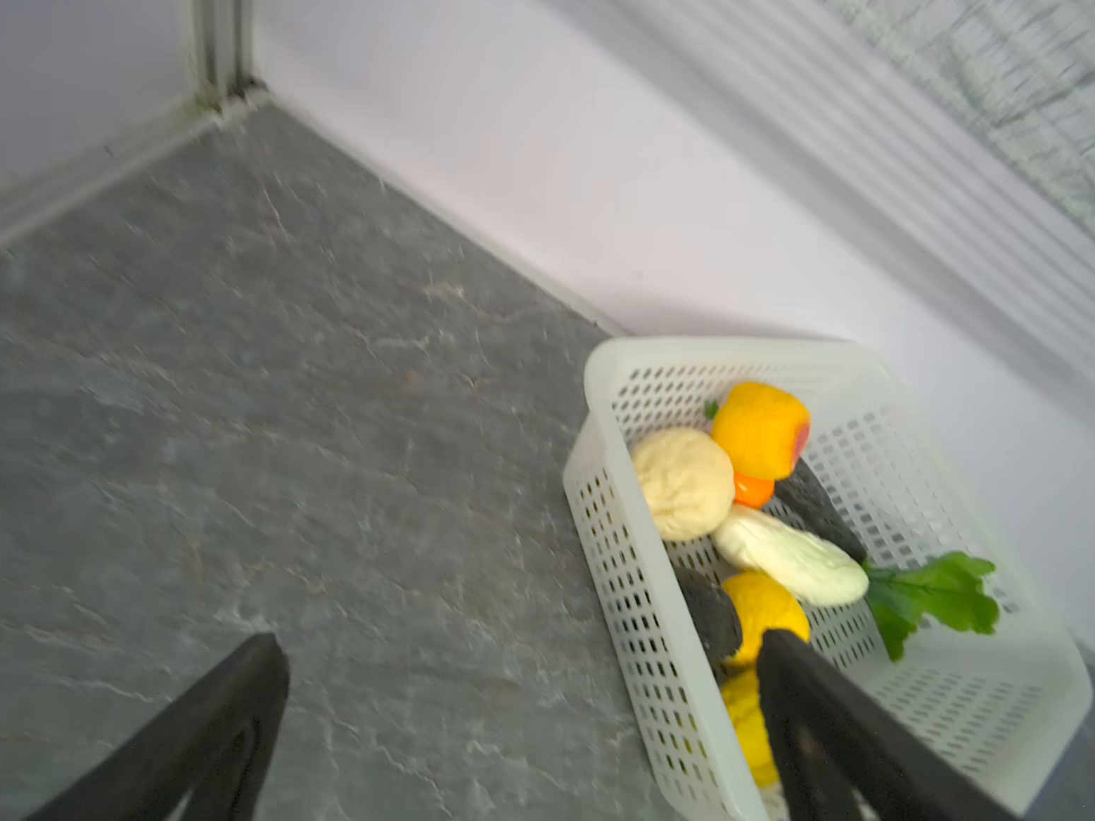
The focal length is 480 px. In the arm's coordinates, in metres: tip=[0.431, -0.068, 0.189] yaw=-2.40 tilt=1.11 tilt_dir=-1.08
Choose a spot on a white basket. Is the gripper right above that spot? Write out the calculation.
White basket: at (991, 699)
Spot straight below the gripper: (337, 703)
Error right in the picture ≈ 0.389 m
Error up in the picture ≈ 0.001 m
Picture right, in the arm's axes = (cos(yaw), sin(yaw)) = (cos(-2.40), sin(-2.40)) = (-0.737, -0.675)
Picture up, in the arm's axes = (-sin(yaw), cos(yaw)) = (0.675, -0.737)
Move = error right · picture right + error up · picture up = 0.389 · (-0.737, -0.675) + 0.001 · (0.675, -0.737) = (-0.286, -0.263) m
Target = tip + move = (0.431, -0.068) + (-0.286, -0.263) = (0.145, -0.331) m
Distance to move = √((-0.286)² + (-0.263)²) = 0.389 m
Lined up (within 0.02 m)? 0.389 ≥ 0.02, so no
